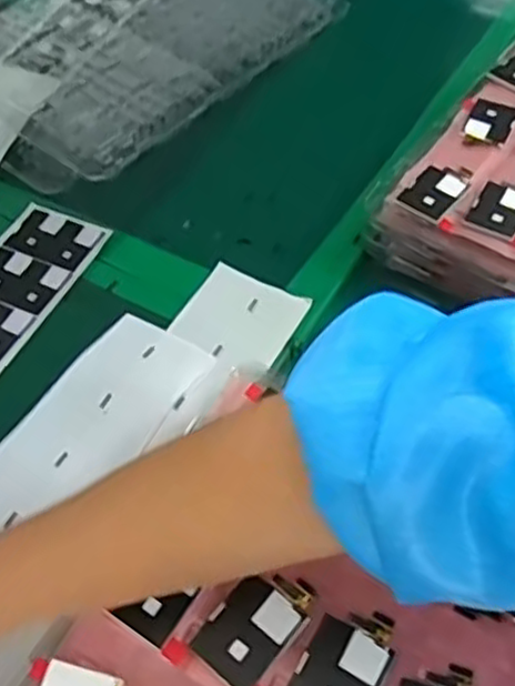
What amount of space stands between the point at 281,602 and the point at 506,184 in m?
0.344

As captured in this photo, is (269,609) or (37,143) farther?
(37,143)

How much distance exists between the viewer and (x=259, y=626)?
35.4cm

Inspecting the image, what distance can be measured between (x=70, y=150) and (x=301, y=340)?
0.827 feet

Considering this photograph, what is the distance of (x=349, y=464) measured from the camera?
271 mm

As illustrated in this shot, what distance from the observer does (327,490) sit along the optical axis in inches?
10.87

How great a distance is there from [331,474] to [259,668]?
0.124 meters

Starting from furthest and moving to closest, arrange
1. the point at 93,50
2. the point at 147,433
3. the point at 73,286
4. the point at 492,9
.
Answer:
the point at 492,9, the point at 93,50, the point at 73,286, the point at 147,433

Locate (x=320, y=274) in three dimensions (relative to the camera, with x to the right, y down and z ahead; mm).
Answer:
(46, -50, 567)

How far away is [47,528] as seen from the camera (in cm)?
33.3

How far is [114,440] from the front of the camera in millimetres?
489

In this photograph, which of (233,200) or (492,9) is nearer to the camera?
(233,200)

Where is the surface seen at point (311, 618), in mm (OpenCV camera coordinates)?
(25, 127, 358)

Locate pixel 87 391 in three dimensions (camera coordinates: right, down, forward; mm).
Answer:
(-113, 32, 502)

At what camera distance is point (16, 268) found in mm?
576

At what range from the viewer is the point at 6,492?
0.459 m

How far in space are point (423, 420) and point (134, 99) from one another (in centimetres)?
49.1

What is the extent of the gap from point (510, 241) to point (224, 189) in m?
0.234

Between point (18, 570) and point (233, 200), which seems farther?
point (233, 200)

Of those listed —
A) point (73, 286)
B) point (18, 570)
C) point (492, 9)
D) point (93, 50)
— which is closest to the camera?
point (18, 570)

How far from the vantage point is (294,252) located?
0.600 meters

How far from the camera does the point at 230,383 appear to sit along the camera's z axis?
1.450ft

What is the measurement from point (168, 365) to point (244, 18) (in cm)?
38.9
